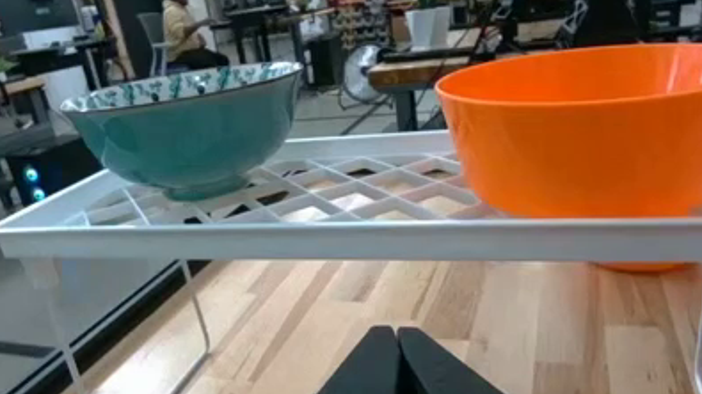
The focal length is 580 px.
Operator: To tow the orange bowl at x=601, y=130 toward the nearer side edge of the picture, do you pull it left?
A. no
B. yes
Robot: A.
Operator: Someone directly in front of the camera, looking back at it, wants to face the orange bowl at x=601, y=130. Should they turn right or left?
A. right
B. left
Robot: B.
